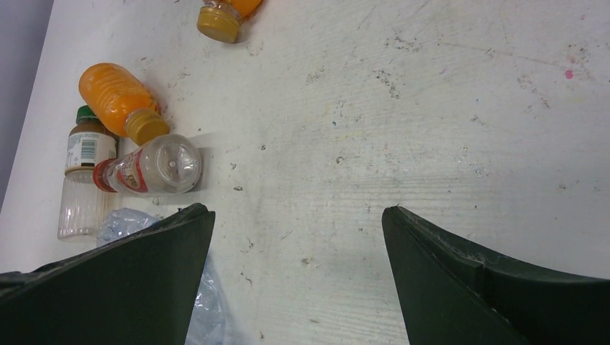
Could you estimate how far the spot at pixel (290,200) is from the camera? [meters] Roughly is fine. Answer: 0.26
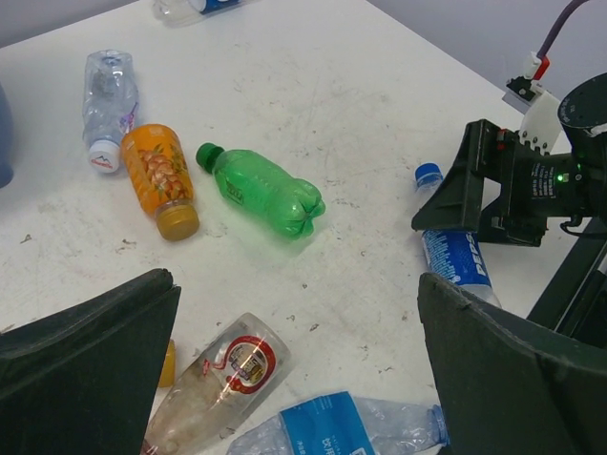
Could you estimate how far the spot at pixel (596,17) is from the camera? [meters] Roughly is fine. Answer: 0.56
